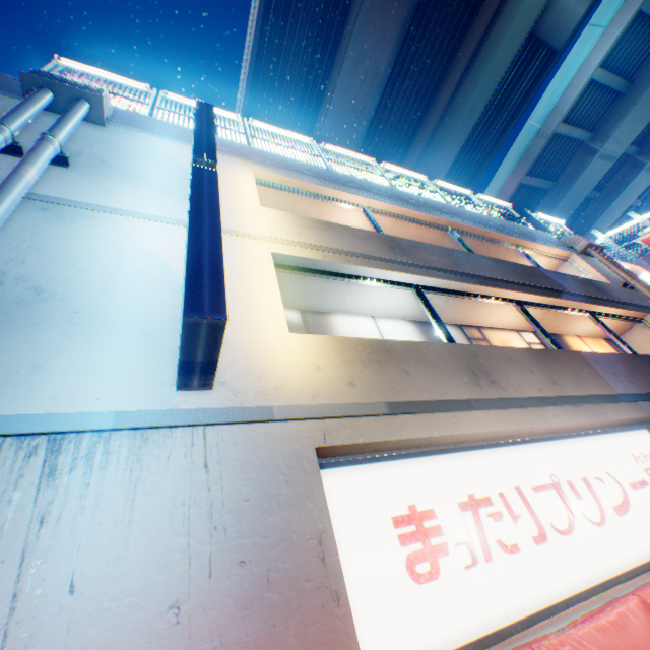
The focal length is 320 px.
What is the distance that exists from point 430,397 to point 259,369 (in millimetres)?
2032

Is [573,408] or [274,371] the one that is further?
[573,408]

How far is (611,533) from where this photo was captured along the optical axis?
3.67 meters

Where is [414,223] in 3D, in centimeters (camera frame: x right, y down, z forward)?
(244, -274, 880)

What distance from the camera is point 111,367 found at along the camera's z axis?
2.76 meters

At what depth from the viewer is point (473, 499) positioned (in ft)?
11.0

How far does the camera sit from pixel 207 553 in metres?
2.11

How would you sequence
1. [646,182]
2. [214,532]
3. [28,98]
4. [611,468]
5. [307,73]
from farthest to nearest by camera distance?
[646,182] > [307,73] > [28,98] > [611,468] > [214,532]

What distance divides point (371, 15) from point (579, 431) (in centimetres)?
1934

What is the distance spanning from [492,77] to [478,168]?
22.4 ft

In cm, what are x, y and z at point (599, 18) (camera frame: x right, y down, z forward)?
(1660, -1851, 1964)

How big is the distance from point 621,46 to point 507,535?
97.4 feet

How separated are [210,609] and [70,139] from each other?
6462 millimetres

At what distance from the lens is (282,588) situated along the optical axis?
6.96ft

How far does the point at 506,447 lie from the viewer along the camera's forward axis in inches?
159

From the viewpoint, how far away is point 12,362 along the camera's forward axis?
251cm

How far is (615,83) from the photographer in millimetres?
20688

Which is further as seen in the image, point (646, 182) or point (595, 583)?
point (646, 182)

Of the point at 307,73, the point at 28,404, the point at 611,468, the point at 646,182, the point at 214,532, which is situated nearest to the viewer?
the point at 214,532

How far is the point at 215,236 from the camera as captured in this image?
119 inches

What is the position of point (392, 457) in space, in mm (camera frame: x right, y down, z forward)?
(700, 1373, 3367)

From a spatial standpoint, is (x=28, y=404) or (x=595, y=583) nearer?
(x=28, y=404)

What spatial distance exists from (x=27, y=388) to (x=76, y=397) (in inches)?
12.8
